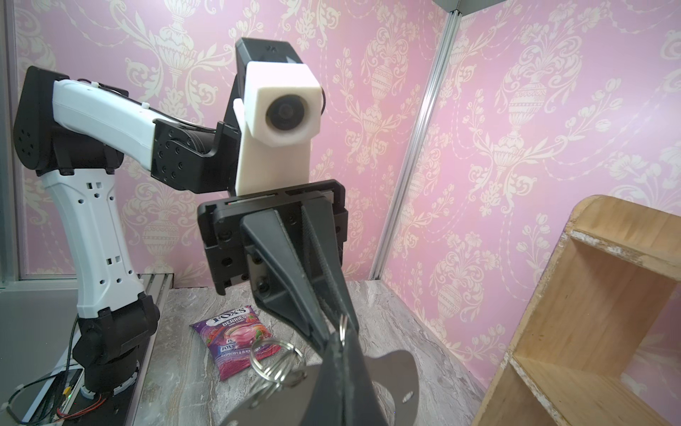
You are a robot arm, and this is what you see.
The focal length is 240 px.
Operator: What's the front-to-back distance from the spot at 267,180 to the spot at 463,288, relative to the camera?
Robot: 54.9 cm
Operator: What's the front-to-back distance from the spot at 555,405 to the spot at 160,411, relative to the camera?
Robot: 6.3 cm
Operator: What's the front-to-back distance from the spot at 594,292 to the spot at 59,281, relative to the camera?
Robot: 18.6 cm
Operator: Find the distance between the spot at 110,348 and the camera.
Robot: 33.8 cm
Operator: What is the true 3D distance from the spot at 594,292 to the spot at 110,348?
Robot: 72.1 cm
